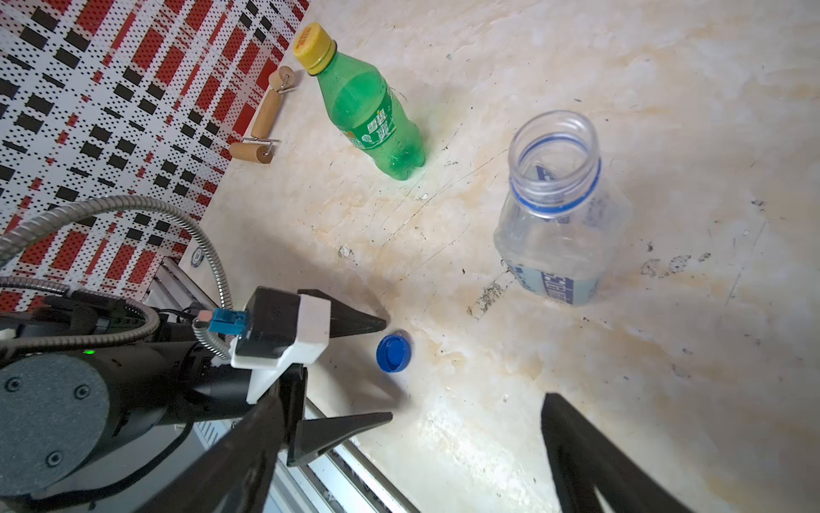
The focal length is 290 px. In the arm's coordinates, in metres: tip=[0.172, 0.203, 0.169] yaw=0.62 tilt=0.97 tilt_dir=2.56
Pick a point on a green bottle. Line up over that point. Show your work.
Green bottle: at (365, 113)
Going straight down, the gripper lands at: (510, 401)
Error right in the image ≈ -0.077 m
Error up in the image ≈ 0.219 m
Image right, in the arm's axes = (cos(yaw), sin(yaw)) = (cos(0.62), sin(0.62)) = (0.814, 0.581)
Image up, in the arm's axes = (-sin(yaw), cos(yaw)) = (-0.581, 0.814)
Move = error right · image right + error up · image up = -0.077 · (0.814, 0.581) + 0.219 · (-0.581, 0.814) = (-0.190, 0.134) m
Goal = tip + move = (0.172, 0.203) + (-0.190, 0.134) = (-0.018, 0.337) m
Distance to move = √((-0.190)² + 0.134²) = 0.232 m
Lined up before the move (within 0.02 m)? 0.232 ≥ 0.02, so no
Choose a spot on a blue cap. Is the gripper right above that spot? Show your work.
Blue cap: at (394, 346)
Going straight down, the gripper lands at: (510, 401)
Error right in the image ≈ -0.104 m
Error up in the image ≈ 0.044 m
Image right, in the arm's axes = (cos(yaw), sin(yaw)) = (cos(0.62), sin(0.62)) = (0.814, 0.581)
Image up, in the arm's axes = (-sin(yaw), cos(yaw)) = (-0.581, 0.814)
Move = error right · image right + error up · image up = -0.104 · (0.814, 0.581) + 0.044 · (-0.581, 0.814) = (-0.110, -0.025) m
Goal = tip + move = (0.172, 0.203) + (-0.110, -0.025) = (0.062, 0.178) m
Distance to move = √((-0.110)² + (-0.025)²) = 0.113 m
Lined up (within 0.02 m)? 0.113 ≥ 0.02, so no
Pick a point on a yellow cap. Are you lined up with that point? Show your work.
Yellow cap: at (314, 48)
Going straight down, the gripper lands at: (510, 401)
Error right in the image ≈ -0.083 m
Error up in the image ≈ 0.228 m
Image right, in the arm's axes = (cos(yaw), sin(yaw)) = (cos(0.62), sin(0.62)) = (0.814, 0.581)
Image up, in the arm's axes = (-sin(yaw), cos(yaw)) = (-0.581, 0.814)
Move = error right · image right + error up · image up = -0.083 · (0.814, 0.581) + 0.228 · (-0.581, 0.814) = (-0.200, 0.137) m
Goal = tip + move = (0.172, 0.203) + (-0.200, 0.137) = (-0.028, 0.340) m
Distance to move = √((-0.200)² + 0.137²) = 0.242 m
Lined up (within 0.02 m)? 0.242 ≥ 0.02, so no
